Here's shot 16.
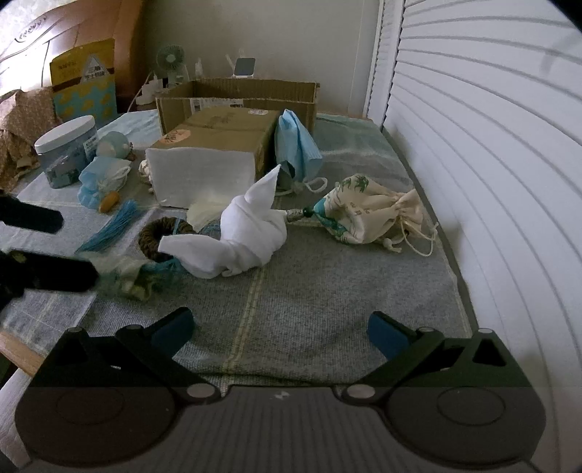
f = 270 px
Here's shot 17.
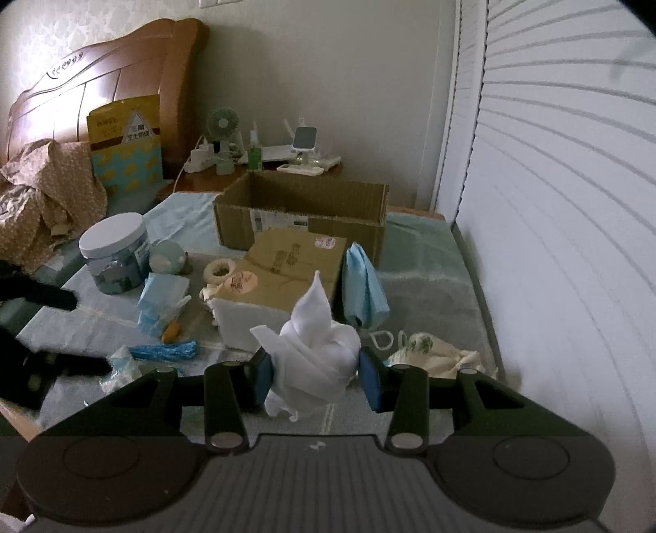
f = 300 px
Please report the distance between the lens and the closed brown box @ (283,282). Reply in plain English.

Its depth is about 26.3 centimetres.

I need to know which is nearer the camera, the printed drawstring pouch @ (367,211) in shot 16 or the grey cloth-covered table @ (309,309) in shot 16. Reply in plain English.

The grey cloth-covered table.

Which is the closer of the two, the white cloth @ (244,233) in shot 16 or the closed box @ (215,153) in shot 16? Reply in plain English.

Closer: the white cloth

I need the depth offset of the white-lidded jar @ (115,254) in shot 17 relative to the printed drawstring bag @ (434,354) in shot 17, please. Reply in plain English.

By about 7.6 centimetres.

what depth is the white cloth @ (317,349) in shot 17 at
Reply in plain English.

It's roughly 13.5 centimetres from the lens.

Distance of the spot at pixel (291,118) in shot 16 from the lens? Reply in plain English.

Maybe 25.8 centimetres.

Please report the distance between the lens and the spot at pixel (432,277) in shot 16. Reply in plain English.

About 18.5 centimetres from the camera.

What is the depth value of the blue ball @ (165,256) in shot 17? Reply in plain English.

33.9 centimetres or so.

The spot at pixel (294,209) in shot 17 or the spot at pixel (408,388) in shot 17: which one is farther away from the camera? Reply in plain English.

The spot at pixel (294,209) in shot 17, it's more distant.

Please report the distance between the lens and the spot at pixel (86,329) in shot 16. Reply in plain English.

Depth: 13.8 centimetres.

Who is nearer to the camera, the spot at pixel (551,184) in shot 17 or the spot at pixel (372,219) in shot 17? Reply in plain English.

The spot at pixel (551,184) in shot 17, I think.

